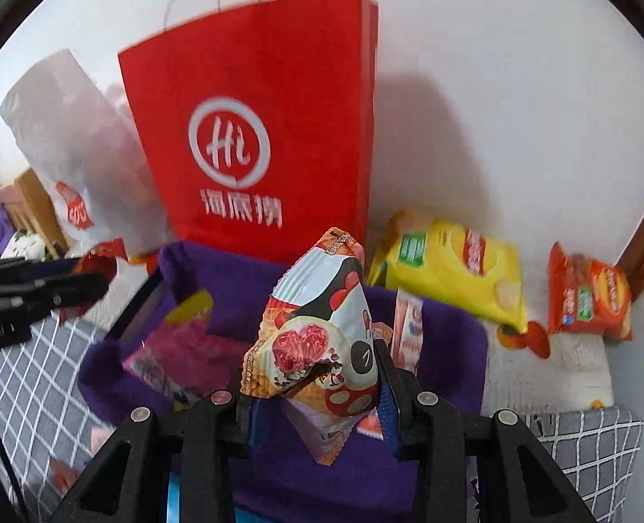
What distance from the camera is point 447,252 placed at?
10.44 inches

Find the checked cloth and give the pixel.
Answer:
[587,446]

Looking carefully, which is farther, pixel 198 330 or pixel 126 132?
pixel 126 132

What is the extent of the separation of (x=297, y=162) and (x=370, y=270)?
13.3cm

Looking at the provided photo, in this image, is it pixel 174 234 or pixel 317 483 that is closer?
pixel 317 483

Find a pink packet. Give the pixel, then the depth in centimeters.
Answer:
(176, 361), 17.1 centimeters

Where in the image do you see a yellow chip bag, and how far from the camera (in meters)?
(458, 267), 0.256 meters

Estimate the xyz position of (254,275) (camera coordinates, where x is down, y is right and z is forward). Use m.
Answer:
(0.014, -0.070, 0.278)

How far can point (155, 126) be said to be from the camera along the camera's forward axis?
0.205 metres

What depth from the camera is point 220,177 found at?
0.764 ft

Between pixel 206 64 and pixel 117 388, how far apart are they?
0.974 feet

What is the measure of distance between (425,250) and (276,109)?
192 mm

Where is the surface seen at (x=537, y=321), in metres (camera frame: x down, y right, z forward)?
(0.070, 0.263, 0.254)

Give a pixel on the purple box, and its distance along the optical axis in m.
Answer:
(449, 356), 0.209 m

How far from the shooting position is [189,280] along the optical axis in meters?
0.288

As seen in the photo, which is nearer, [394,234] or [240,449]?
[240,449]

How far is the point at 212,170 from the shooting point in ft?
0.754

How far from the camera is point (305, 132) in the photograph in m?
0.179

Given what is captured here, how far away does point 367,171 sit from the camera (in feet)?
0.785

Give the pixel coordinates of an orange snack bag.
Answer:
[587,298]

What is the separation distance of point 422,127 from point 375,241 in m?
0.155

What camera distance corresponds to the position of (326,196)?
213 mm
